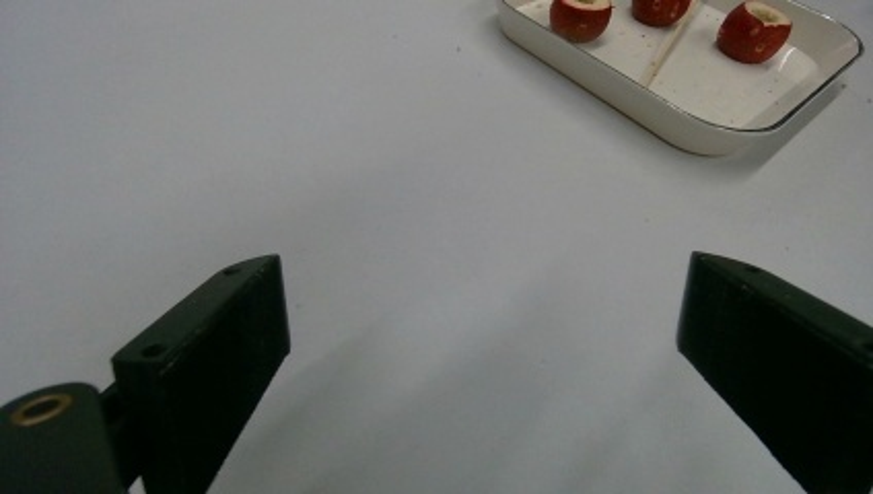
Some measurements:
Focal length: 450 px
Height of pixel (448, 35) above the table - 0.0 centimetres
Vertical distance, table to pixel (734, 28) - 1.6 centimetres
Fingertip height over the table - 2.4 centimetres
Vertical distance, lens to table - 11.9 centimetres
